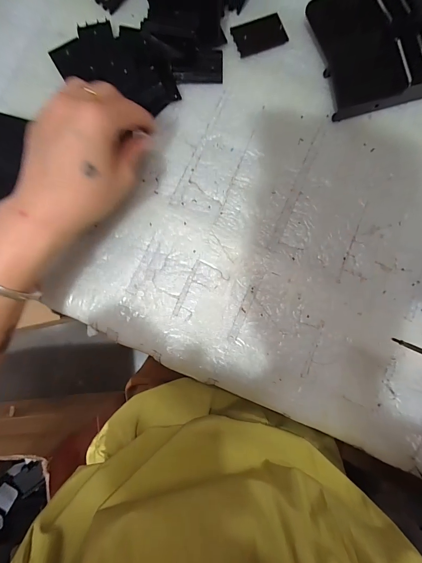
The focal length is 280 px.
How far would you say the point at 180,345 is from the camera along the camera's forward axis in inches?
11.00

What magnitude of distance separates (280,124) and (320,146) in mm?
48

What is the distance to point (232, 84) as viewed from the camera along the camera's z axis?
0.302 meters

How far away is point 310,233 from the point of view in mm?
289

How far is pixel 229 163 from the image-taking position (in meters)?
0.295

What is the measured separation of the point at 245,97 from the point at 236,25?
0.264ft

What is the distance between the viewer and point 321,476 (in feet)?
0.887

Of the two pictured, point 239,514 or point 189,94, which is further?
point 189,94

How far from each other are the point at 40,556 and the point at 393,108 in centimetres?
52.8

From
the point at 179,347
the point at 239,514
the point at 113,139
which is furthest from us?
the point at 179,347

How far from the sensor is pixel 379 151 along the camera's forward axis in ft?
0.976

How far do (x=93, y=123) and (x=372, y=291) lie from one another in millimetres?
287

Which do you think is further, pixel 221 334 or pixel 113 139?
pixel 221 334

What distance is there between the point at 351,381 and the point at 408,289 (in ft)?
0.366

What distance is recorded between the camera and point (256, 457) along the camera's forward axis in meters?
0.286

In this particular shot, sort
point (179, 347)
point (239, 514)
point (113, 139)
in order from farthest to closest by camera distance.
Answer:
point (179, 347)
point (113, 139)
point (239, 514)

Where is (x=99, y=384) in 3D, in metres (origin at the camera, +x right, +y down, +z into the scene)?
(-0.437, 0.402, 1.095)

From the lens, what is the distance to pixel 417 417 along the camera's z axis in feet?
0.897

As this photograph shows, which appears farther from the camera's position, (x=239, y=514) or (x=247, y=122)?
(x=247, y=122)

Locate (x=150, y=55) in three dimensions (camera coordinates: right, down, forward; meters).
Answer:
(-0.061, -0.227, 0.281)

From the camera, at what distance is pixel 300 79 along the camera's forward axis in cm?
30.3

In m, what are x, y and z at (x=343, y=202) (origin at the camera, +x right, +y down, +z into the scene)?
(0.138, -0.083, 0.292)

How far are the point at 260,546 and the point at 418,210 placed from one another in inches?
12.77
